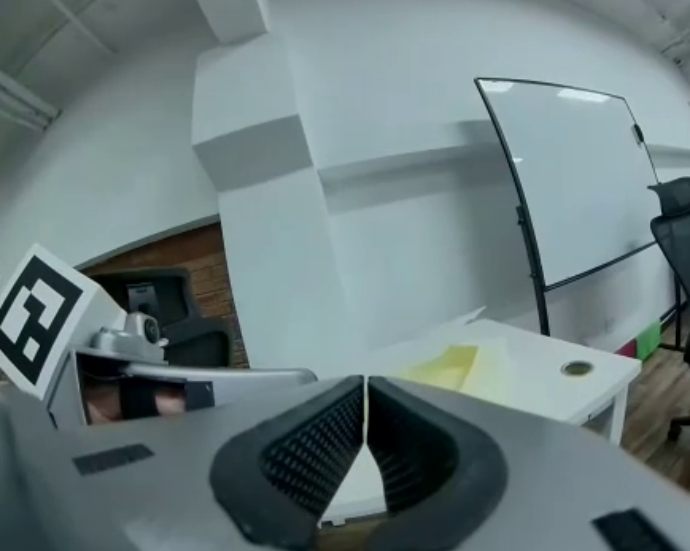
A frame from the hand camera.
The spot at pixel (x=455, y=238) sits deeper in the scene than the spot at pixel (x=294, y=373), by 0.863 m.
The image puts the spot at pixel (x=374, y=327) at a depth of 1.014 m.
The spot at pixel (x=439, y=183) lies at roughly 0.994 m from the camera.
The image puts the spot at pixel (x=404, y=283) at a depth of 1.007 m.
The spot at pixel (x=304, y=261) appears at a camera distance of 0.847 m.
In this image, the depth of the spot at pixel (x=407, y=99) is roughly 0.862 m.
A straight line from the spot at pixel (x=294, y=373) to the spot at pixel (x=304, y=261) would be 0.733 m long.
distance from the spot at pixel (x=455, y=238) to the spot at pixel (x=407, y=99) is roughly 0.665 m
